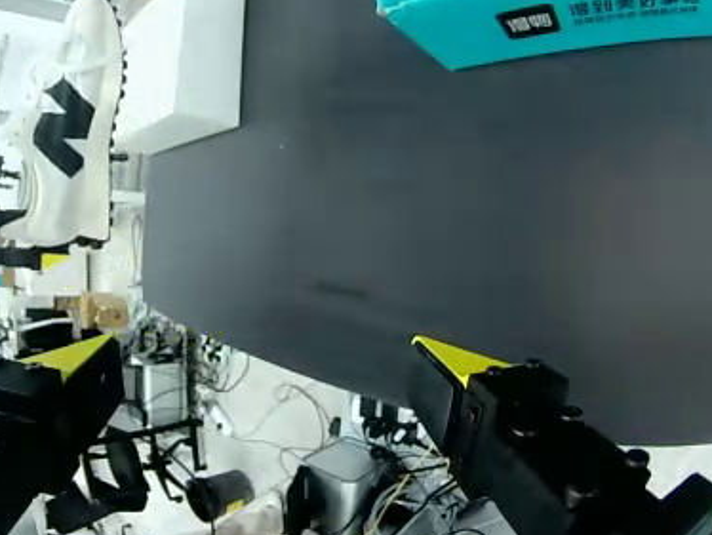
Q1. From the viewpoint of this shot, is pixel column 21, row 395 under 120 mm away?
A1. yes

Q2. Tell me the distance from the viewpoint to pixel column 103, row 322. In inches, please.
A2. 98.4 in

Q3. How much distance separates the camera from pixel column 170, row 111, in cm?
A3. 56.2 cm

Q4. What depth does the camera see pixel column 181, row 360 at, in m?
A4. 2.027 m

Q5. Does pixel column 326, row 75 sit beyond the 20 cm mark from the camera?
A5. yes

